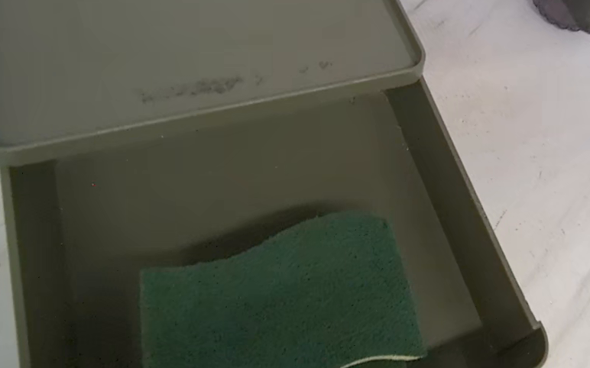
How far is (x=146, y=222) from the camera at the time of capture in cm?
30.5

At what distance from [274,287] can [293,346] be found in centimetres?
2.6

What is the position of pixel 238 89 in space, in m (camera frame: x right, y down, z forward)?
(-0.024, -0.043, 0.272)

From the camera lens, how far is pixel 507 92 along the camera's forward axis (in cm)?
53.6

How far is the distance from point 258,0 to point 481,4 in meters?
0.406

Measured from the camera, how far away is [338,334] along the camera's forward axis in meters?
0.227

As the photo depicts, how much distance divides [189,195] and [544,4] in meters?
0.498

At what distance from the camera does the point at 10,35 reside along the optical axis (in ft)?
0.955

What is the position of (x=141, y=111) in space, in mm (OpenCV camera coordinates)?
(-64, -31, 267)

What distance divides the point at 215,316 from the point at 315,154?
11.7 cm

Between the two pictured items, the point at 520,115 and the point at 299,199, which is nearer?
the point at 299,199

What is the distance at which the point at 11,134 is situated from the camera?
0.855 ft

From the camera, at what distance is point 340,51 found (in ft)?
0.930

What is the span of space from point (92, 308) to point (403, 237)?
155 mm

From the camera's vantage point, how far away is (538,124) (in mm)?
513

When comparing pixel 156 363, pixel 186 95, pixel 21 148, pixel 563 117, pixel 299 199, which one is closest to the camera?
pixel 156 363

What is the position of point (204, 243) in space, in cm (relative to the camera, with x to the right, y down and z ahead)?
(-4.3, 2.9, 29.9)

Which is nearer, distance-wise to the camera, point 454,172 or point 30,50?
point 454,172

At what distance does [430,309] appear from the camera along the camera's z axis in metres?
0.274

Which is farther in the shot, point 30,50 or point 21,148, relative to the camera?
point 30,50

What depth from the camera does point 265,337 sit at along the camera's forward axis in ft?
0.749

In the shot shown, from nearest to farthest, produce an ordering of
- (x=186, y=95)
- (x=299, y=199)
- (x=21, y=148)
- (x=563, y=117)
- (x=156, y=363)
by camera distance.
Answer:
(x=156, y=363), (x=21, y=148), (x=186, y=95), (x=299, y=199), (x=563, y=117)

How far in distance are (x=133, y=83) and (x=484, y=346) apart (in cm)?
21.3
